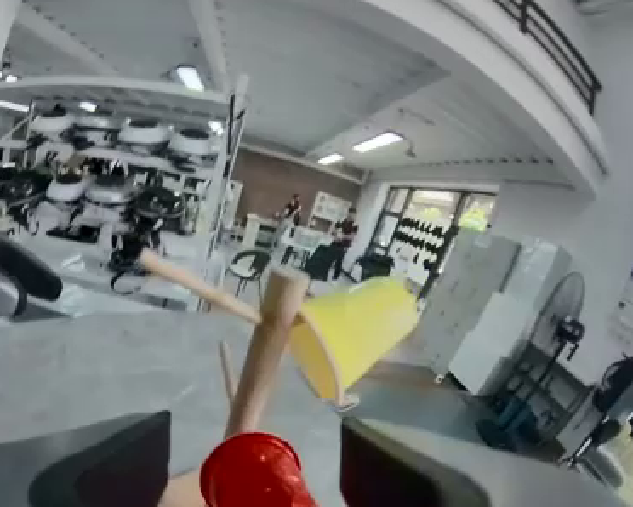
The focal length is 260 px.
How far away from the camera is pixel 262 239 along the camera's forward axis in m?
5.03

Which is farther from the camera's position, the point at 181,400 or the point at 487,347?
the point at 487,347

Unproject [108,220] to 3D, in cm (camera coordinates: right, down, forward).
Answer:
(-122.2, -24.3, 122.0)

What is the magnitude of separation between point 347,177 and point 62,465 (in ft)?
17.74

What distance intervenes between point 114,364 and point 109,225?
1.27 metres

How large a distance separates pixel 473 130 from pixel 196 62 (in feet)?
11.12

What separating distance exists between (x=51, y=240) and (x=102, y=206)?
1123 millimetres

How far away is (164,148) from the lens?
53.92 inches

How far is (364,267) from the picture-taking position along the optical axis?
4.13 meters

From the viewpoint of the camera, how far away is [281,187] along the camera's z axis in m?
5.00

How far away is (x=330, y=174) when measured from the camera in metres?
5.13

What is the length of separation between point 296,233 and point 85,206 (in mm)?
3476

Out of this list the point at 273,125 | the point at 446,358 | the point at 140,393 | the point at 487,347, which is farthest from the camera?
the point at 273,125

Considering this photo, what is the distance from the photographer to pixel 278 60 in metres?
2.54

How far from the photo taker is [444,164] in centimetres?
440.6

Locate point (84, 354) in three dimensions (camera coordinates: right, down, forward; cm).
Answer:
(-46.5, 19.6, 35.7)

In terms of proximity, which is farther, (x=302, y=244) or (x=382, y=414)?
(x=302, y=244)

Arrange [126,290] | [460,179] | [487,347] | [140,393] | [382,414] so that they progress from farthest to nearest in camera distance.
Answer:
1. [460,179]
2. [487,347]
3. [382,414]
4. [126,290]
5. [140,393]

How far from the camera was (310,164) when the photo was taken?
5.04 meters

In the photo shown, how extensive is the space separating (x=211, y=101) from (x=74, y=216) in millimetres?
1101

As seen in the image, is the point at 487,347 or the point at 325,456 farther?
the point at 487,347

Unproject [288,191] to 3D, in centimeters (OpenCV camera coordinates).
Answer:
(-52.5, -122.7, 501.8)

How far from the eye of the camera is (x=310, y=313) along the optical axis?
0.455 ft
